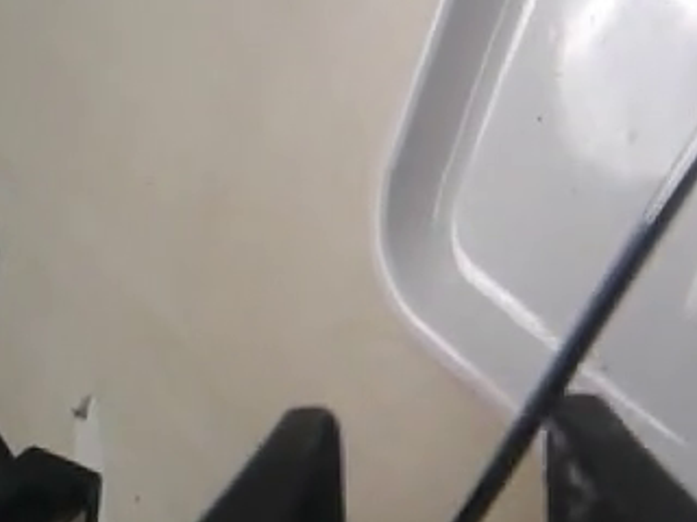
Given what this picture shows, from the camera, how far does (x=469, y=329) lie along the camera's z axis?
23.6cm

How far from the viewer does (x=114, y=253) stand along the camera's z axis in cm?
37.3

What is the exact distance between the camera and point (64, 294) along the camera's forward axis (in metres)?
0.402

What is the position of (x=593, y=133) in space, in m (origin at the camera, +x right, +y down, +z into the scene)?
(0.050, -0.026, 0.213)

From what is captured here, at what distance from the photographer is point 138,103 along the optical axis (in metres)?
0.363

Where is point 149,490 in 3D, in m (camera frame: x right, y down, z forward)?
(-0.063, 0.072, 0.353)

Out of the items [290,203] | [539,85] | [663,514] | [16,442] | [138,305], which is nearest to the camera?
[663,514]

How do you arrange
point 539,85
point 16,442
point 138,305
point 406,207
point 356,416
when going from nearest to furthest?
point 539,85 → point 406,207 → point 356,416 → point 138,305 → point 16,442

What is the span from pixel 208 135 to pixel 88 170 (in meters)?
0.078

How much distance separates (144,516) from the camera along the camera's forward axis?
13.96 inches

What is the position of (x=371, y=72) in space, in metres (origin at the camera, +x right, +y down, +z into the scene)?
(0.006, -0.048, 0.269)

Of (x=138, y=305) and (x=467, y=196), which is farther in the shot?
(x=138, y=305)

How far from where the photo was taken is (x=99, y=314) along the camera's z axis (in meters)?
0.381

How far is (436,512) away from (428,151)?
8.3 centimetres

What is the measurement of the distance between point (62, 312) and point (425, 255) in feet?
0.650

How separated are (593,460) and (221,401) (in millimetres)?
231

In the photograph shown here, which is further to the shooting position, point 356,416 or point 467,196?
point 356,416

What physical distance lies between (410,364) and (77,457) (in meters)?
0.179

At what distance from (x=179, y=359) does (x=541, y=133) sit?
15.9 centimetres

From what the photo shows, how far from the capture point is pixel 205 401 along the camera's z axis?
1.075 ft

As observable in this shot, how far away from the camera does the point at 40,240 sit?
41.9cm

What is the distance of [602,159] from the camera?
212 millimetres

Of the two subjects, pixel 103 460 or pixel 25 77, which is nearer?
pixel 103 460
